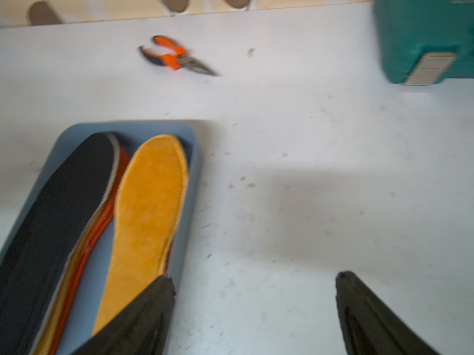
Move the green tool case at pixel (441,38), not the camera: which way, horizontally, gets it centred in the image?
left
With the green tool case at pixel (441,38) as the reference, is the orange-yellow insole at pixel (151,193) down or up on screen?
down
Spatially speaking, is the orange-yellow insole on the right-hand side of the gripper? Yes or no?
no
